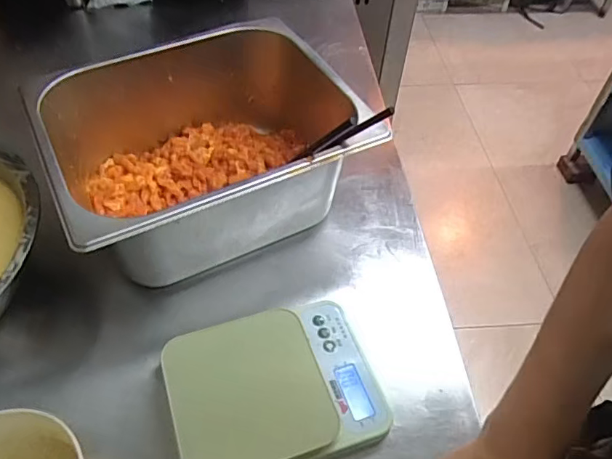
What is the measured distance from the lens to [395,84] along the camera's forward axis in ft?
4.17

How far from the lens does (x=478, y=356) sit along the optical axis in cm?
146.7

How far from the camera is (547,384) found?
39.5 cm

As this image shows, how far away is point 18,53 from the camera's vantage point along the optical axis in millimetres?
972

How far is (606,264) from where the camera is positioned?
377 mm

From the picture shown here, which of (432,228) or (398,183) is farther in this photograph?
(432,228)

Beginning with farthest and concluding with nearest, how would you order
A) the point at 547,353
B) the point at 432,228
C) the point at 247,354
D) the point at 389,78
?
the point at 432,228, the point at 389,78, the point at 247,354, the point at 547,353

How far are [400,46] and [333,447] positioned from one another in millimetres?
992

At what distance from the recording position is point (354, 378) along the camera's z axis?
19.16 inches

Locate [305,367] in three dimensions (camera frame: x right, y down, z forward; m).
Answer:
(-0.001, 0.130, 0.477)

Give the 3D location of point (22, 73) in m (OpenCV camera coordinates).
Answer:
(-0.555, -0.306, 0.982)

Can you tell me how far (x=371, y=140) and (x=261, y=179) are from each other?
4.82 inches

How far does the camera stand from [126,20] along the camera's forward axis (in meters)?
1.00

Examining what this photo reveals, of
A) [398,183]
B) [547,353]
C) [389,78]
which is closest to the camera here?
[547,353]

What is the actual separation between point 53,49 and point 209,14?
32.0 cm

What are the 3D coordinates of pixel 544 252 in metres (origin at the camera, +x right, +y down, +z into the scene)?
(0.773, 0.075, 1.688)

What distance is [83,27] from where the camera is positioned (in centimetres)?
100.1

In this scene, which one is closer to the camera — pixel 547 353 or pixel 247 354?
pixel 547 353

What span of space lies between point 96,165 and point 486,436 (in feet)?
1.78

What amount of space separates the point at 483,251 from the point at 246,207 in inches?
53.24

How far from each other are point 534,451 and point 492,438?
0.03 metres

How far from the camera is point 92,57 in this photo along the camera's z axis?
1046 mm

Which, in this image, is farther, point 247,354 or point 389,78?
point 389,78
